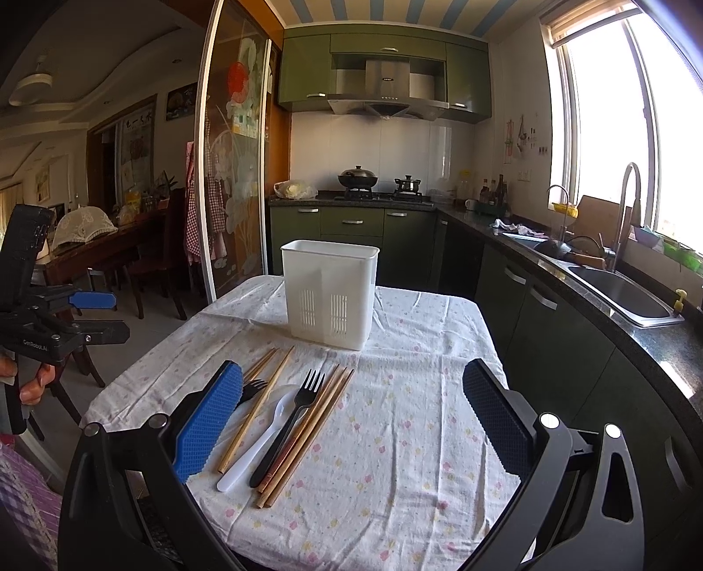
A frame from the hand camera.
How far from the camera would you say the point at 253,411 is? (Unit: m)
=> 0.293 m
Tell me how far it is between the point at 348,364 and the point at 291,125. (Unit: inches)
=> 98.8 in
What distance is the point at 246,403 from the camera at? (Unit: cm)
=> 31.5 cm
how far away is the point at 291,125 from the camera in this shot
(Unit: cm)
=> 218.7 cm
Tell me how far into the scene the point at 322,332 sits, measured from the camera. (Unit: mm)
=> 439 mm
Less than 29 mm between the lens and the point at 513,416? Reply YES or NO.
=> NO
